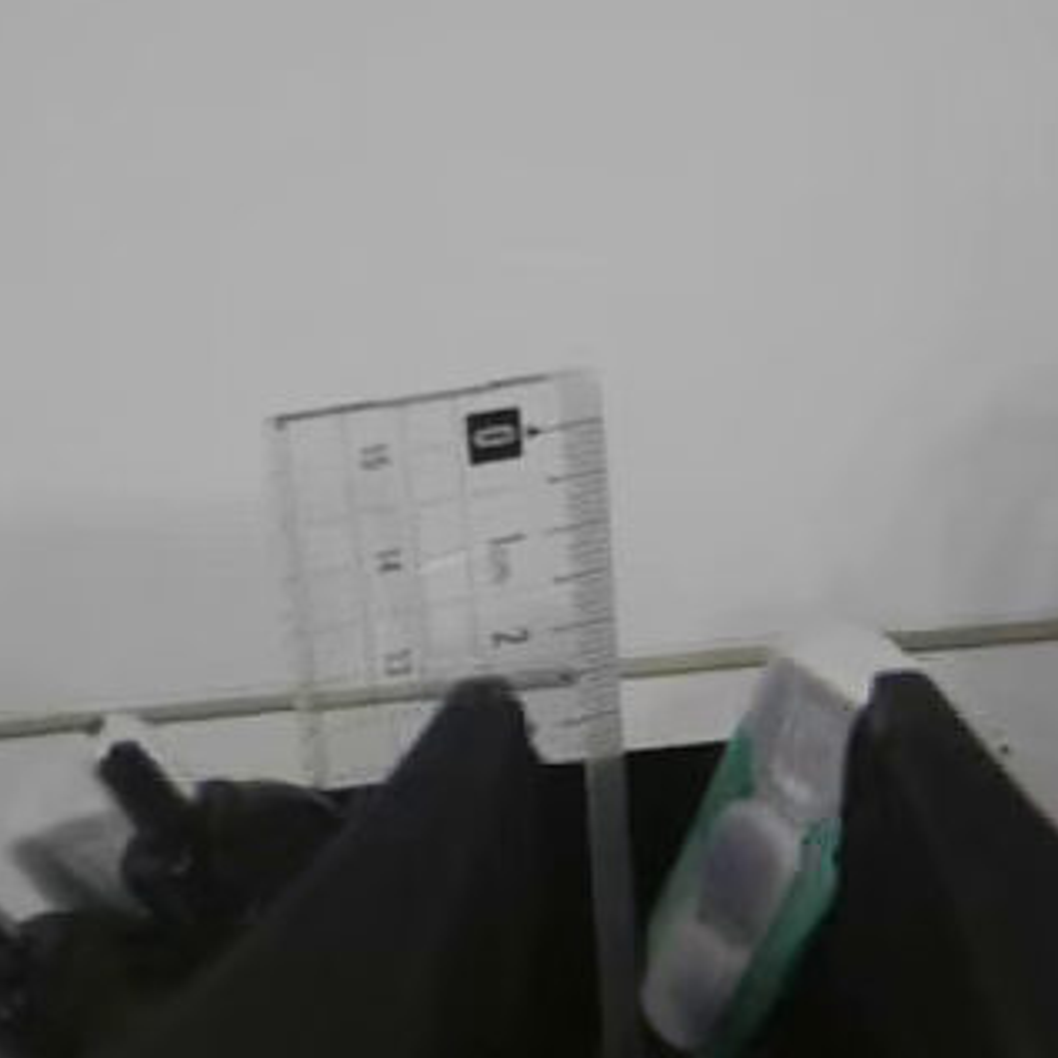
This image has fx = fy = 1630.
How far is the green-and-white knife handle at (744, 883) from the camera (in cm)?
15.2
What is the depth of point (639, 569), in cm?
28.9
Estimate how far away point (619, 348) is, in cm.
32.0
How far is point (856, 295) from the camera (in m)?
0.328
